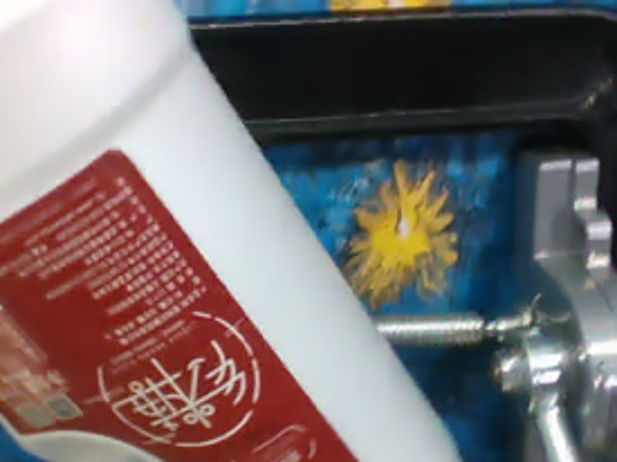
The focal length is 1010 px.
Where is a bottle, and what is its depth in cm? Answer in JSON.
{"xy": [19, 164], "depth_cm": 25.8}
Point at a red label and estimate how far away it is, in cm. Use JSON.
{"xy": [79, 310], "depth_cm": 27.9}
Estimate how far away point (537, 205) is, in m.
0.380
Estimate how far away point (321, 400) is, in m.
0.302
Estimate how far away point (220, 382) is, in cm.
29.2
